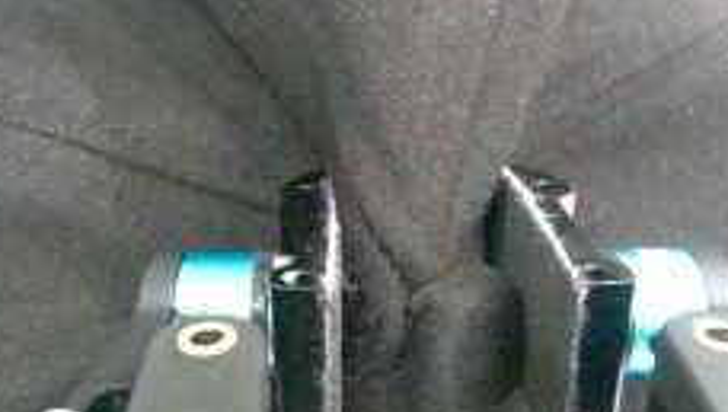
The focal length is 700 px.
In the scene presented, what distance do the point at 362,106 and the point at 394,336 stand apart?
36 millimetres

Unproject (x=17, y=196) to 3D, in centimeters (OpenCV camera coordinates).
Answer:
(-7.2, -0.2, 14.2)

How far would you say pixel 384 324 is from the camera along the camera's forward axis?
10.5 centimetres

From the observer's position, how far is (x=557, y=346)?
8.5cm

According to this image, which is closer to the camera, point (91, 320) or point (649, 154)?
point (91, 320)

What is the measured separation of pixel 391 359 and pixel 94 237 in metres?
0.071

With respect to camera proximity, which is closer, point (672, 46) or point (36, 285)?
point (36, 285)

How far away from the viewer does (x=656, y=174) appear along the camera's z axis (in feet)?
0.506

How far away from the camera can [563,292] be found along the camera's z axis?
0.270ft

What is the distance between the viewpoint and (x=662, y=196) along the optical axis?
151 millimetres

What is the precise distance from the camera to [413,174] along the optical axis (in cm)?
11.1

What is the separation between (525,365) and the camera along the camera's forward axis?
9.9cm

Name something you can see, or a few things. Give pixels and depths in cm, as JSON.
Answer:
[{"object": "black cloth", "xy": [391, 59], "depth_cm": 11.2}]

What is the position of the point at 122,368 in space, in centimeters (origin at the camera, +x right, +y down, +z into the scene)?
(-2.5, 1.7, 7.1)

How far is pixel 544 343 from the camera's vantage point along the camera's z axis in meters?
0.089

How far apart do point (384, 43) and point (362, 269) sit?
37 millimetres

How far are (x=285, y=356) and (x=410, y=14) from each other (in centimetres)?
6.1

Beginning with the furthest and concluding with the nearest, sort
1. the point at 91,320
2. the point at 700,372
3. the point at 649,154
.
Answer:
the point at 649,154
the point at 91,320
the point at 700,372
